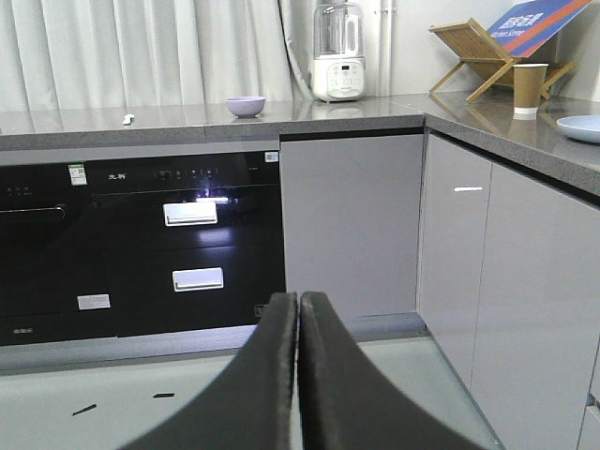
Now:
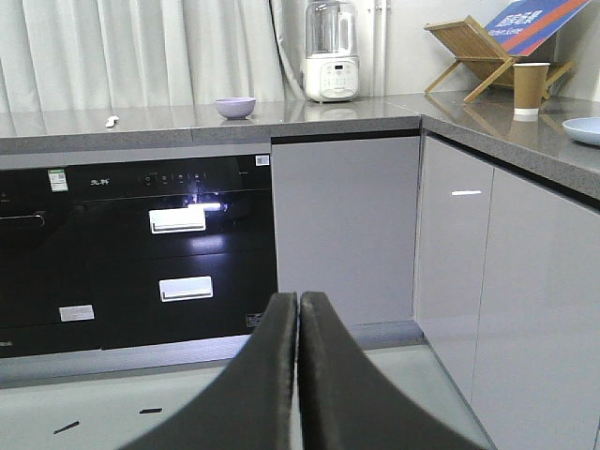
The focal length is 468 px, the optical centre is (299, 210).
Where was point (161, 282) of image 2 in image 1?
[174, 273]
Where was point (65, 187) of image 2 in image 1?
[84, 182]
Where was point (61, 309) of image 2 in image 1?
[79, 298]
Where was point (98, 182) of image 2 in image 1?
[116, 176]
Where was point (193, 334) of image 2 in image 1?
[204, 323]
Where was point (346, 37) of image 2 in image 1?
[353, 39]
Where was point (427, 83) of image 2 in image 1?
[432, 84]
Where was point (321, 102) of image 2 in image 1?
[328, 102]
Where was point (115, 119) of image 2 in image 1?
[131, 117]
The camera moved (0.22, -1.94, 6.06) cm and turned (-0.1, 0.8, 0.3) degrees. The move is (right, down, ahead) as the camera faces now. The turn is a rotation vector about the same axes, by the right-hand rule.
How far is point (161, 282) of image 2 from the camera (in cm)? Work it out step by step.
Same point in image 1: (174, 273)
Lens distortion: small
With the camera's turn undone = (174, 273) rotated by (0.1, -0.8, -0.3) degrees = (167, 273)
Disparity in y = 273 - 282 = -9 px, too small to triangulate
Depth ≈ 150.4 cm
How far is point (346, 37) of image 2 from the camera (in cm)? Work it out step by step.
Same point in image 1: (353, 39)
Lens distortion: small
With the camera's turn undone = (353, 39) rotated by (0.1, -0.8, -0.3) degrees = (346, 38)
Disparity in y = 38 - 37 = 1 px, too small to triangulate
Depth ≈ 176.4 cm
